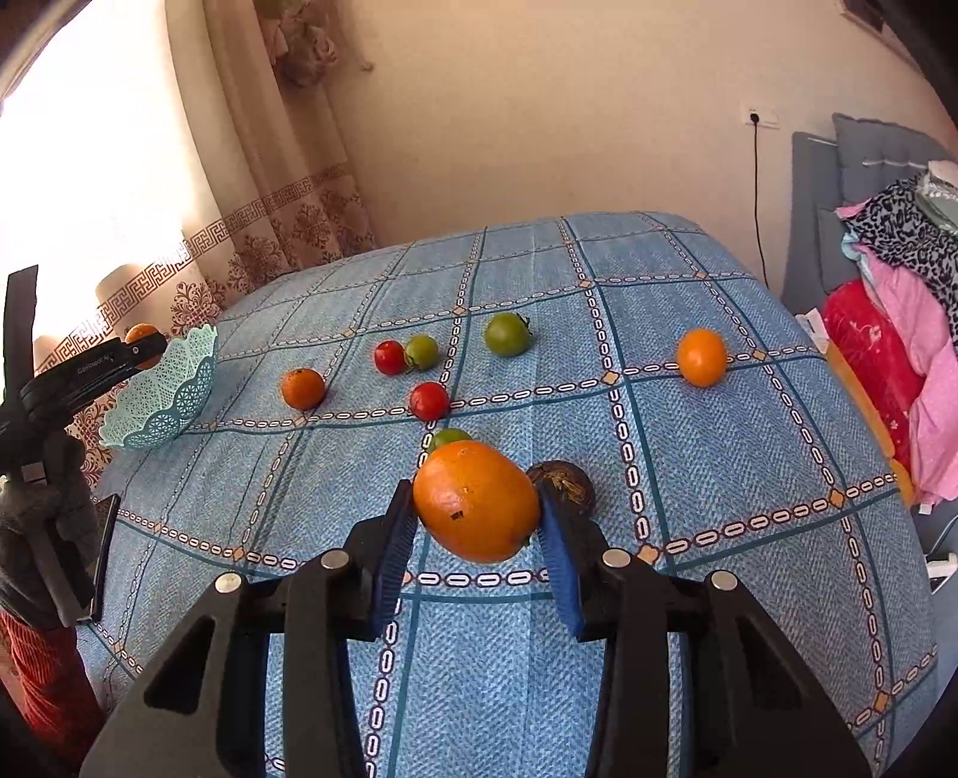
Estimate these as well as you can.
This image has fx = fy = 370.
Input: What would you say the width of the smooth orange fruit near (x=473, y=501) is, in centimeters? Reply in plain English.
Output: Looks like 3.9 centimetres.
Input: Using depth, how far is the smooth orange fruit near (x=473, y=501) from the blue checked cloth near (x=760, y=476), in centimeters? Reply in plain English.
Output: About 16.6 centimetres apart.
